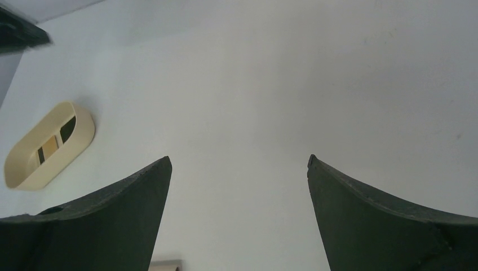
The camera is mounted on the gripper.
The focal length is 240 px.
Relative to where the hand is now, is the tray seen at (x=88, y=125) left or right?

left

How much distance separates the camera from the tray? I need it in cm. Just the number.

44.5

